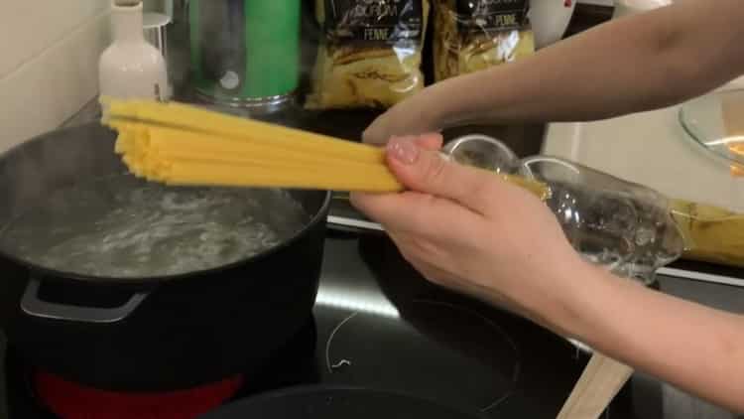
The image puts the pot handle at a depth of 83.6 cm.
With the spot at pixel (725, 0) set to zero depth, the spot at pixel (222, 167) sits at -26.8 cm.
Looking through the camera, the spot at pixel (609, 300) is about 80.6 cm away.
